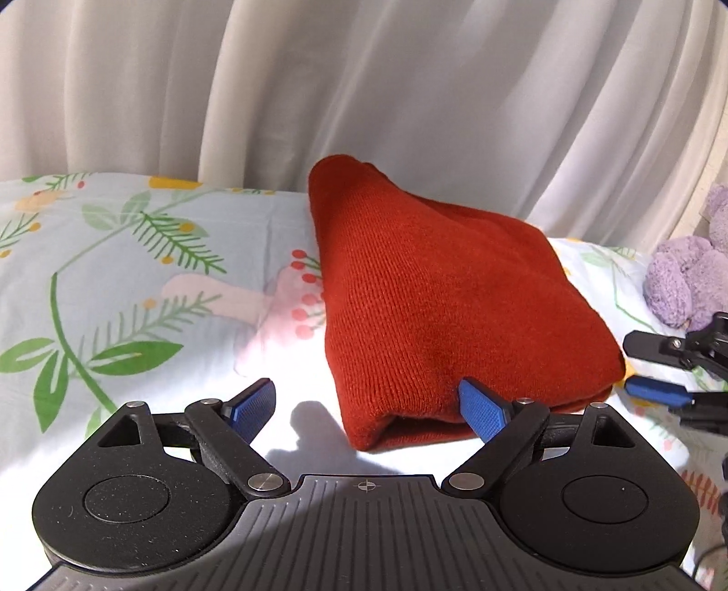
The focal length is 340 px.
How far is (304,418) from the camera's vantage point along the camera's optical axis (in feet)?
0.56

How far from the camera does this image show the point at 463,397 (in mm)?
132

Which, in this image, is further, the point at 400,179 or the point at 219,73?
the point at 400,179

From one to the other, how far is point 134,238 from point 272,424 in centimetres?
20.7

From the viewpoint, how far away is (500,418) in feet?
0.33

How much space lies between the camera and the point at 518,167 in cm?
45.5

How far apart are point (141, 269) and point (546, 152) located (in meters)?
0.54

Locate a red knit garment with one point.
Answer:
(437, 296)

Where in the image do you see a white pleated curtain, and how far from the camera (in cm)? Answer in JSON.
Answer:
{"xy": [364, 91], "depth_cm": 35.5}

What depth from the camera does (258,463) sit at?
6.7 cm

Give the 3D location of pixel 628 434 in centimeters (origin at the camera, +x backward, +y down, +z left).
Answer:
(-6.6, 3.7, -7.2)

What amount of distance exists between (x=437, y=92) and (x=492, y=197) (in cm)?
19.4

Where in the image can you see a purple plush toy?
(684,282)

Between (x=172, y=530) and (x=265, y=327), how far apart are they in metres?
0.18

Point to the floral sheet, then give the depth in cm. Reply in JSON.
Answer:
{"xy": [136, 273], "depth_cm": 21.8}

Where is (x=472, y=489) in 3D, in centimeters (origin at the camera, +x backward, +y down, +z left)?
(-5.7, 3.9, -2.1)

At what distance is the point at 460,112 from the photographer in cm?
38.9

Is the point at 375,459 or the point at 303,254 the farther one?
the point at 303,254

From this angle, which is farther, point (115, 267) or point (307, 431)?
point (115, 267)

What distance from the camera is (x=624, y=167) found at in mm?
446

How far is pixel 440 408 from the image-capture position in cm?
14.3
